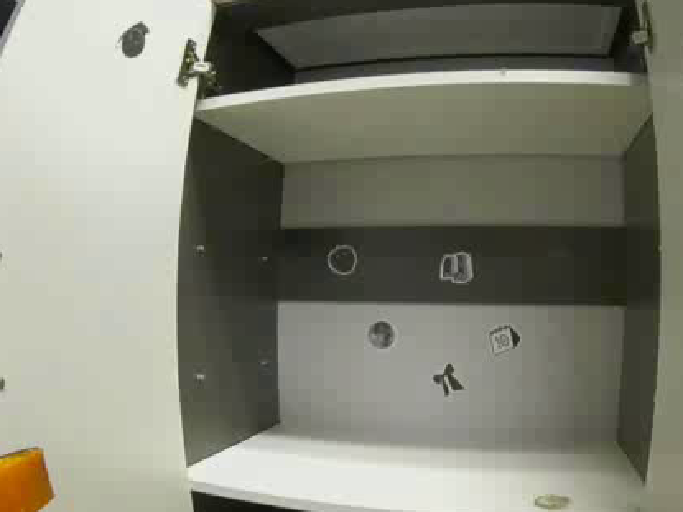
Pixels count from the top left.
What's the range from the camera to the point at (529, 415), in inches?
25.7 in

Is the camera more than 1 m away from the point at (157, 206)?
no

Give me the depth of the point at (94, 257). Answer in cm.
42.1 cm

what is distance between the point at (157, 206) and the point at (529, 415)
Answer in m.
0.556 m

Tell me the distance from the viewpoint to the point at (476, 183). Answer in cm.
71.7 cm

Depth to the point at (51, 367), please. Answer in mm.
357 mm

